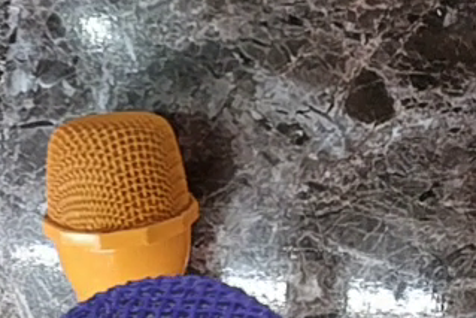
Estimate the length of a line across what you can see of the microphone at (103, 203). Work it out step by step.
Actual span ≈ 4.4 cm
Edge pixels: (45, 219), (185, 181)
Span in pixels = √((185 - 45)² + (219 - 181)²) = 145 px
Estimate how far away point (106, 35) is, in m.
0.185
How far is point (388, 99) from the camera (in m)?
0.153
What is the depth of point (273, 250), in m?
0.171
